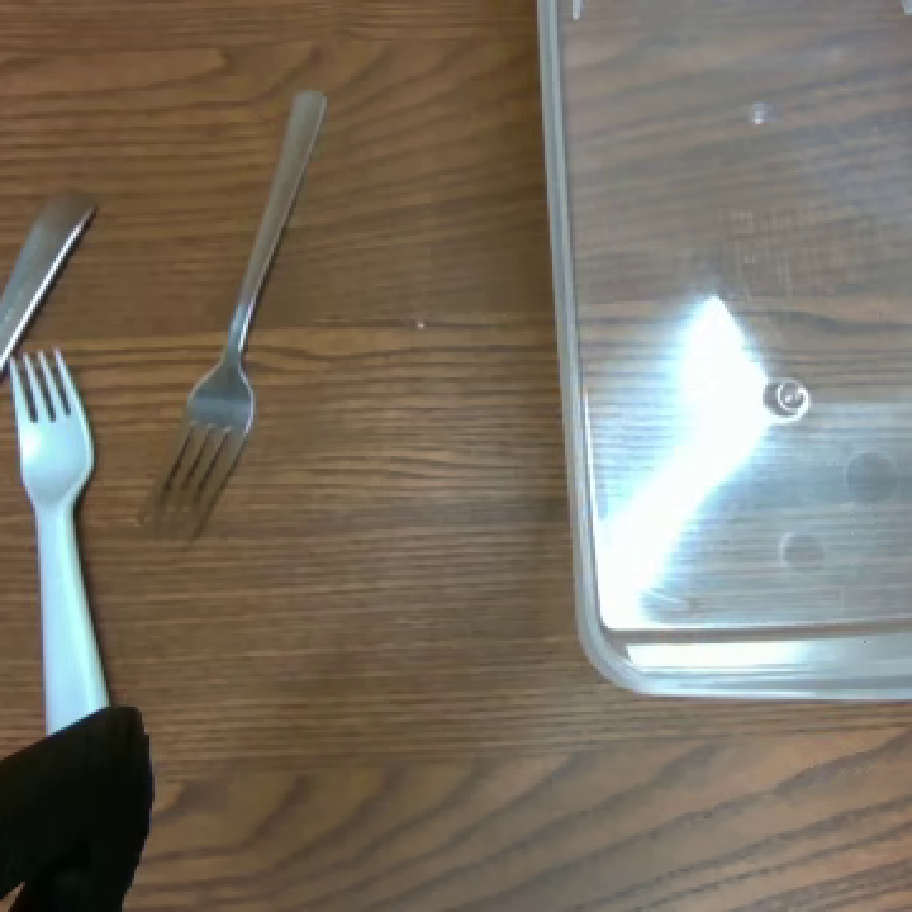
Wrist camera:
**Checking alignment with the white plastic handle near (77, 685): does the arm go left or right?**
left

**Please estimate how far the white plastic handle near (77, 685) lies ahead of the gripper tips along its pointing axis. I need it in centimetres.**
14.4

**What distance lies between the thin metal utensil near (211, 439) and the tips of the gripper? I need it in centimetres.**
24.3

**The silver handle near (64, 216) within 70 cm of the fingers' ends?**
yes

